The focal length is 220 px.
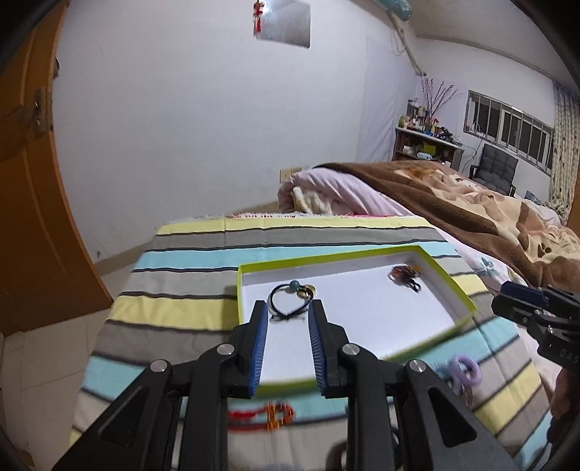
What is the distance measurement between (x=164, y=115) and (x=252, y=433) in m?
1.193

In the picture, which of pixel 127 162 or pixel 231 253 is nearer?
pixel 231 253

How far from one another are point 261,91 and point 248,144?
1.108 feet

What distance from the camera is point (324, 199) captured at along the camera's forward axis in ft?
2.174

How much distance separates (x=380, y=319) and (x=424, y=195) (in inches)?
22.37

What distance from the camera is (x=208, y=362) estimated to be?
0.218ft

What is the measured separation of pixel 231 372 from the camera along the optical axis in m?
0.068

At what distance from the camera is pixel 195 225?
1.305ft

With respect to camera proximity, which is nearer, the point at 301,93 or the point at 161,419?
the point at 161,419

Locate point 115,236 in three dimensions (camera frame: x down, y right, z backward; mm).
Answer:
(-69, -931, -946)

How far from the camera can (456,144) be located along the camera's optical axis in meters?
1.545

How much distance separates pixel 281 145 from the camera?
51.41 inches

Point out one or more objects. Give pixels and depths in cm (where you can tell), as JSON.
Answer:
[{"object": "teal bead", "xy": [294, 286], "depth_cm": 27.0}, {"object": "purple spiral hair tie", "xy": [462, 373]}]

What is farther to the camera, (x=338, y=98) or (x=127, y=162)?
(x=338, y=98)

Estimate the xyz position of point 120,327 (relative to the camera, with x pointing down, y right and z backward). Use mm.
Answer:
(94, -200, -201)

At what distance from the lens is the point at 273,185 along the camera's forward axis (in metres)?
1.430

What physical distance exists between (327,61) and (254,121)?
73.9 cm

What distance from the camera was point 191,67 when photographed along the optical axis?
0.747 meters
